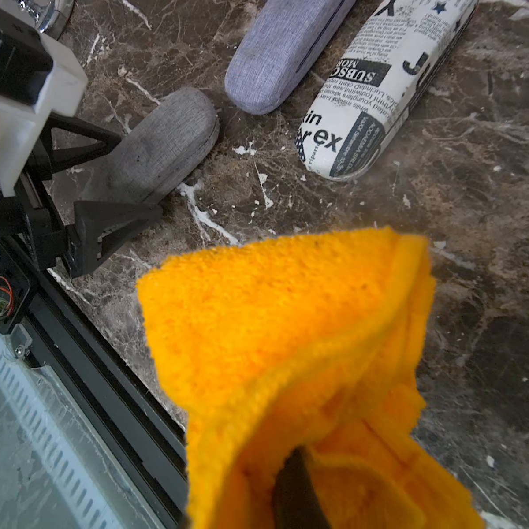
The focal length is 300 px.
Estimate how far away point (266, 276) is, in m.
0.087
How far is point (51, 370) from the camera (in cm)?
31.8
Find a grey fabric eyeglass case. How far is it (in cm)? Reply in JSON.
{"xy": [294, 26], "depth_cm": 22.8}
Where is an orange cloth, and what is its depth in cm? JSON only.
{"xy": [285, 325], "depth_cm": 8.0}
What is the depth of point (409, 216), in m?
0.211
